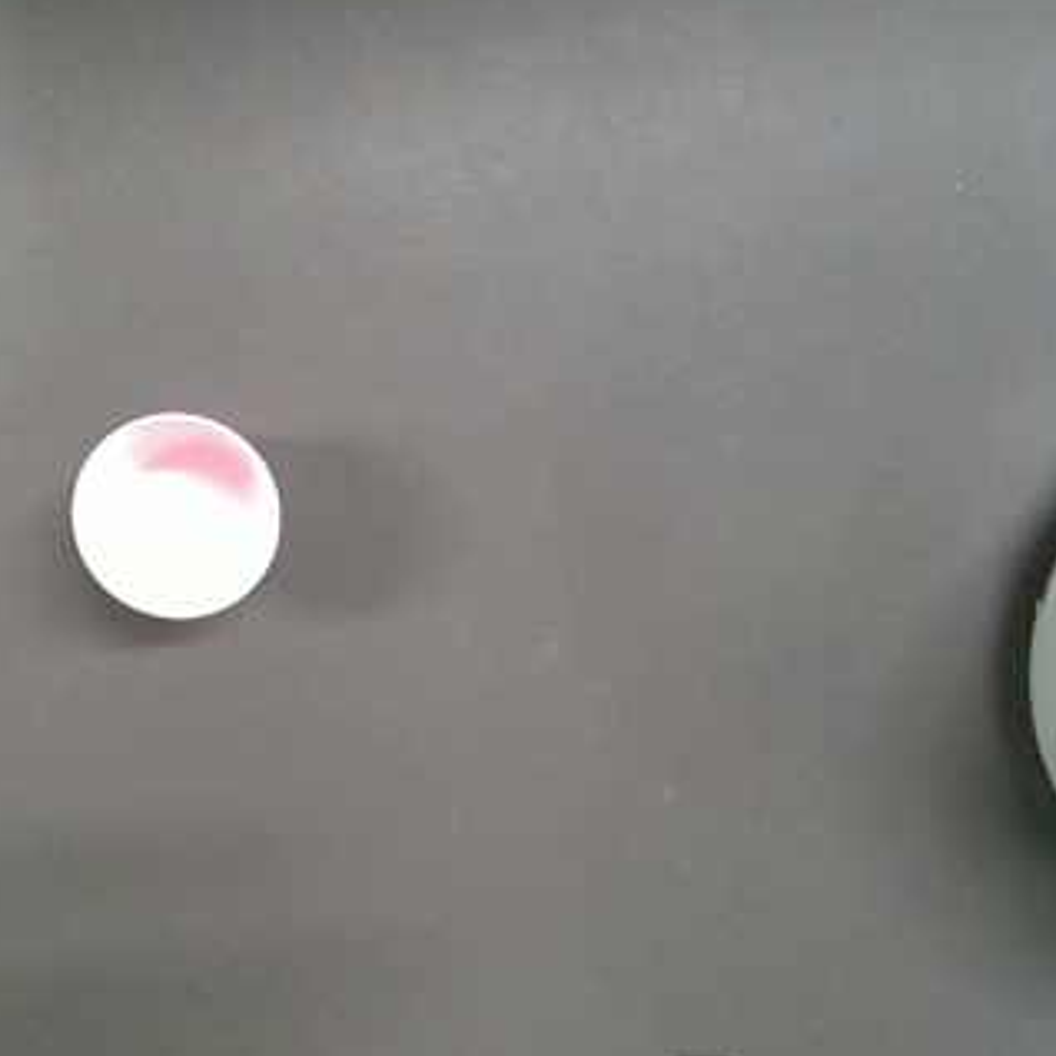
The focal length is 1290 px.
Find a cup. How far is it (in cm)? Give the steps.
Location: (177, 516)
Opposite edges: (71, 516), (280, 516)
Span in the image = 280 − 71 = 209 px
Real span ≈ 8.1 cm
Depth = focal length × real span ÷ span in the image = 1290 × 8.1 ÷ 209 = 50.0 cm
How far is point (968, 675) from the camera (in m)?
0.590
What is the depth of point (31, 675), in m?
0.577
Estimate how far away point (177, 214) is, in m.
0.543
